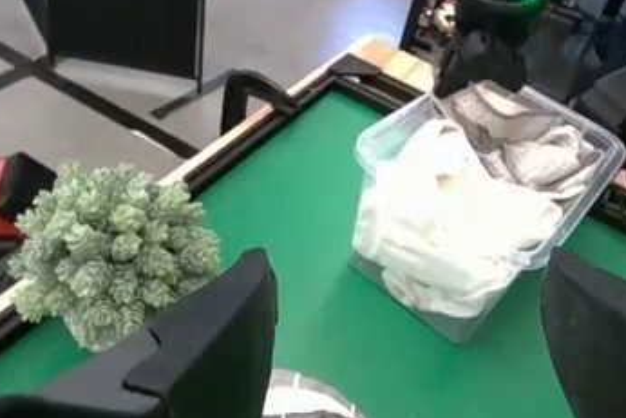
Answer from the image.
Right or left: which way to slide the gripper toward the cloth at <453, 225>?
Right

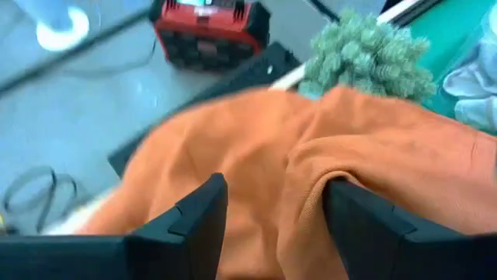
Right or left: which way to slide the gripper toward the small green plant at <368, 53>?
Right

